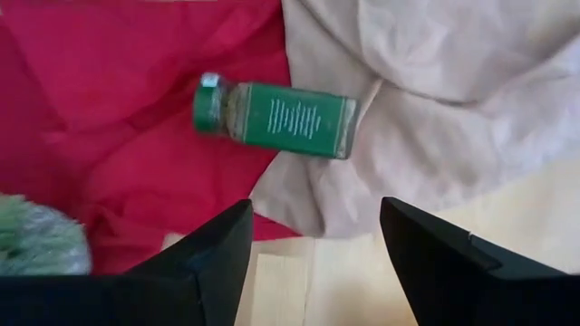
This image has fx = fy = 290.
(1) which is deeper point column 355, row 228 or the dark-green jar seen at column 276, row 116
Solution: point column 355, row 228
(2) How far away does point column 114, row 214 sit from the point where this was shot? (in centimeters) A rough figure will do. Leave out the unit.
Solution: 22
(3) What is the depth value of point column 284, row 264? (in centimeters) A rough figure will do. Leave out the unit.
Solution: 26
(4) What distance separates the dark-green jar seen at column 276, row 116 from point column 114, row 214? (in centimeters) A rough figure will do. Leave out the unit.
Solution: 14
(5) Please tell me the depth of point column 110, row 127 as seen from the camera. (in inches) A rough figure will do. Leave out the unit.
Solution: 8
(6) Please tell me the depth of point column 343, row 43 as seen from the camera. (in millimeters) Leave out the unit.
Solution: 204
